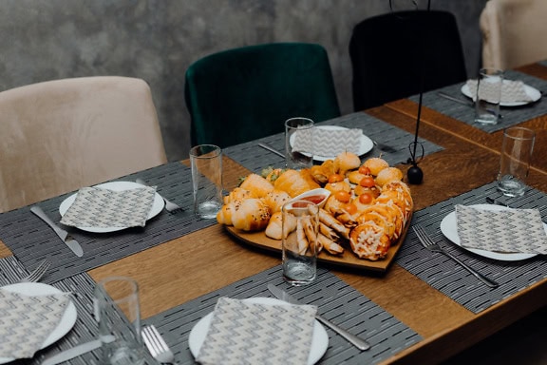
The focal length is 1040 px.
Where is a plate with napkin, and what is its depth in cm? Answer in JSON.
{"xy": [110, 206], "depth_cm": 195.4}
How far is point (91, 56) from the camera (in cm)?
291.5
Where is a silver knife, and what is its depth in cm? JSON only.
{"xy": [321, 318], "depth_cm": 163.9}
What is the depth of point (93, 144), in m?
2.269
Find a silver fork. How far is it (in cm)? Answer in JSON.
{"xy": [443, 251], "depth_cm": 180.8}
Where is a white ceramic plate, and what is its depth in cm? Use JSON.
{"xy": [115, 188], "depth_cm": 203.8}
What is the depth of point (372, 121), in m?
2.373
